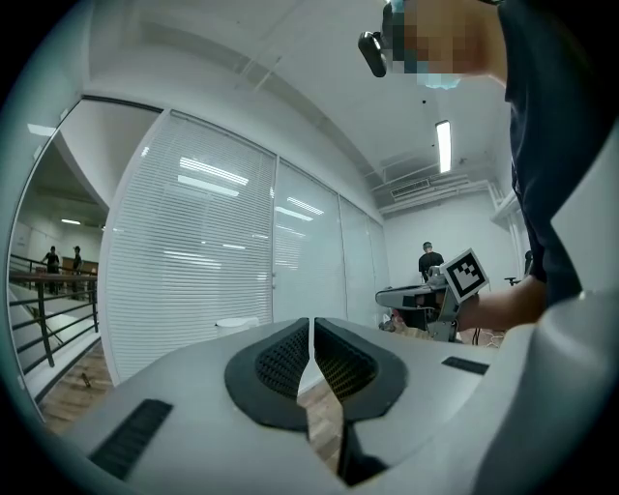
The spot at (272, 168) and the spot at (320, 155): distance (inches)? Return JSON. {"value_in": 41.0}
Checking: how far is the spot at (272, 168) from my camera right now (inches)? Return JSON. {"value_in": 53.2}
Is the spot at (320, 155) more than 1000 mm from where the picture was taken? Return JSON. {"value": true}
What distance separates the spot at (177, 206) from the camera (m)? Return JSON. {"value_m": 0.729}
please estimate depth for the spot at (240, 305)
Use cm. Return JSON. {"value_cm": 93.9}
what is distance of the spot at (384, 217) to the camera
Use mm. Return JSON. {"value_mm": 3820}
